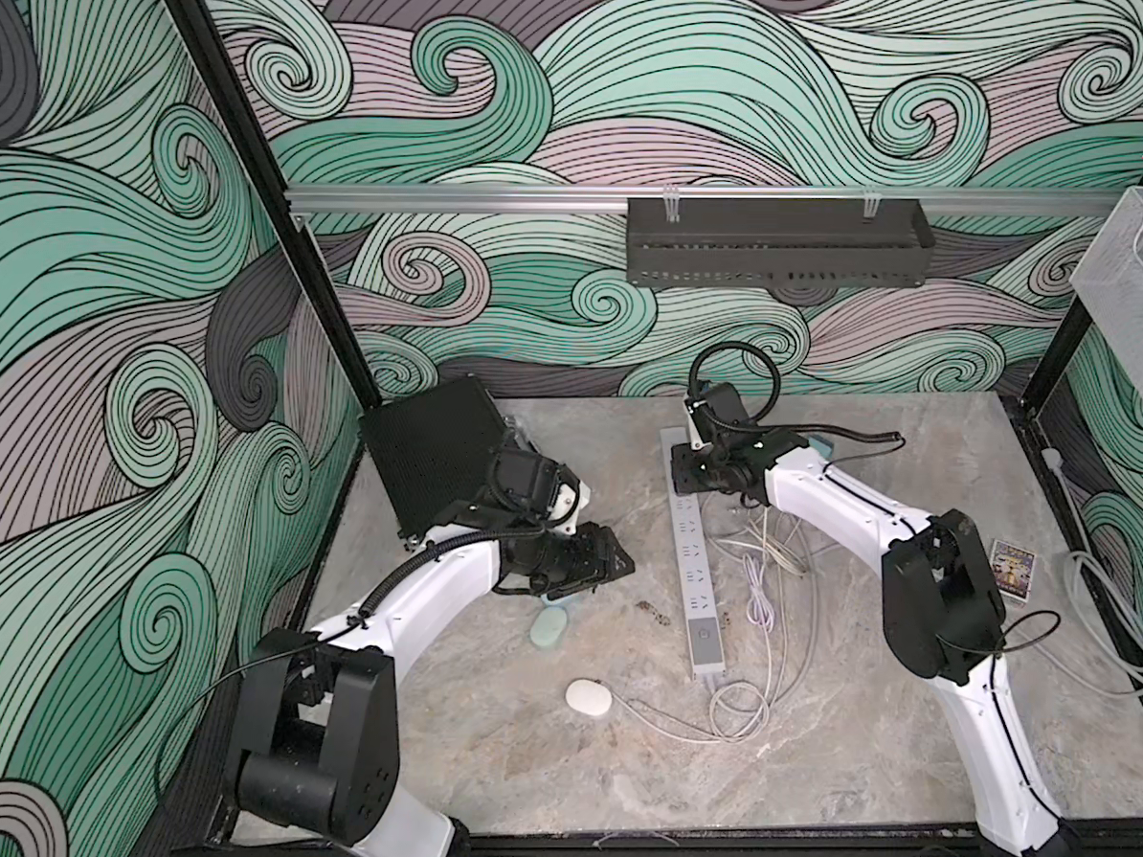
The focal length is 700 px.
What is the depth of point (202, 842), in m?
0.828
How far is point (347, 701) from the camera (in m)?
0.441
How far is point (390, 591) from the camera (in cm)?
53.0
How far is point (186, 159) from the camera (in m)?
0.808
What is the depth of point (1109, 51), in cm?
83.8
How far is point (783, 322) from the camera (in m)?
1.167
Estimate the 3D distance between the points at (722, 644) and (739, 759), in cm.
13.9
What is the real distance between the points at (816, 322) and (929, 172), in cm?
28.6
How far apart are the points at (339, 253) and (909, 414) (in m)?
0.965
